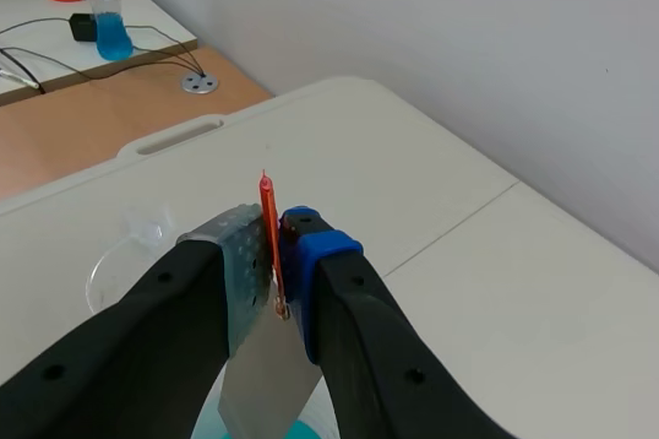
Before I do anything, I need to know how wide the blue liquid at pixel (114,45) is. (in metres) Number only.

0.062

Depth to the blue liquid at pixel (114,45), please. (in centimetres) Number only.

97.8

